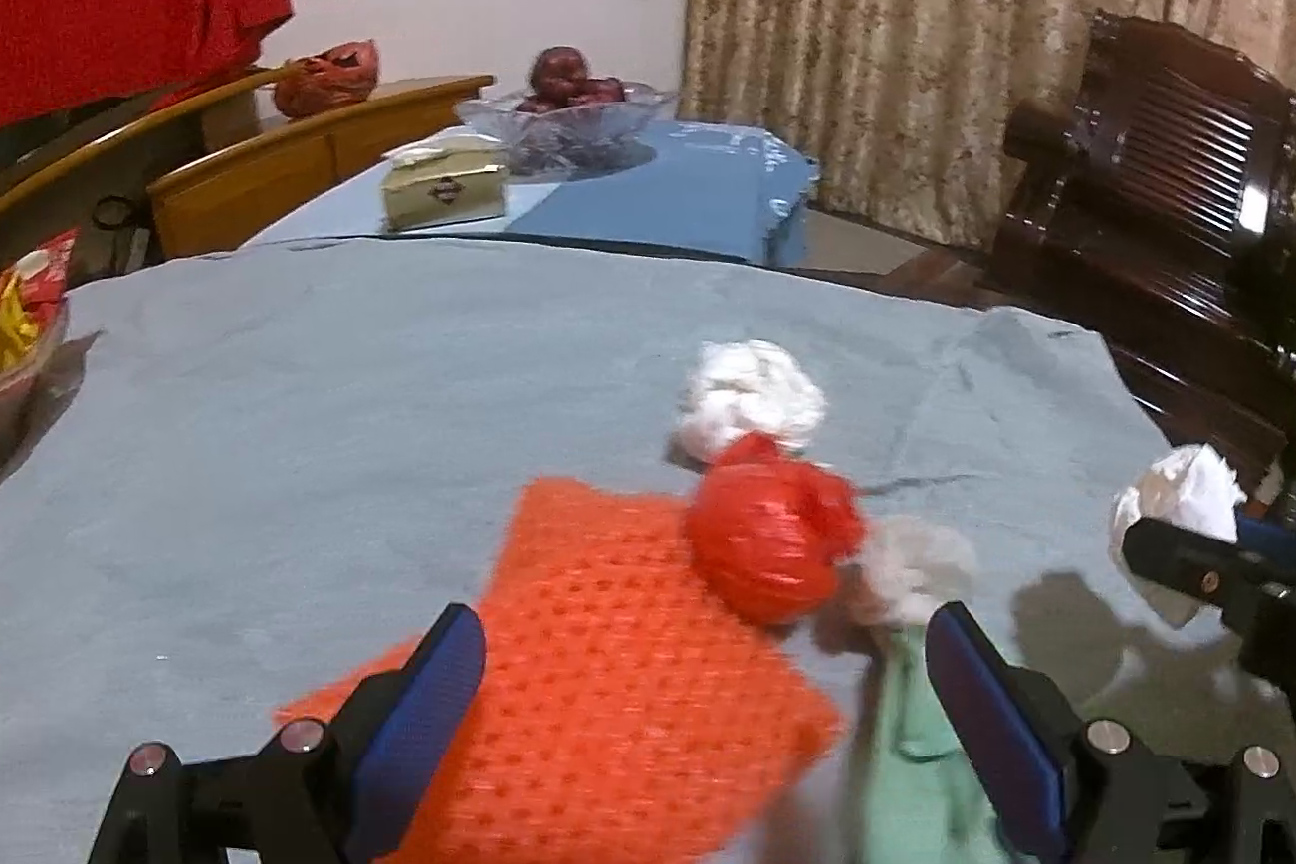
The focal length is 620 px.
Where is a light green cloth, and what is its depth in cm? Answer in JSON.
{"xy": [931, 814], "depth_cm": 14.8}
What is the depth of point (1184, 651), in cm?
18.1
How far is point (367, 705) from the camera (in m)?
0.075
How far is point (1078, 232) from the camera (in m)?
1.152
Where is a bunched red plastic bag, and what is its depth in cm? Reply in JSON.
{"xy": [770, 540], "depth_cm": 17.7}
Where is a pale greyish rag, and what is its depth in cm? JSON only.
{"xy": [912, 564], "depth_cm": 18.3}
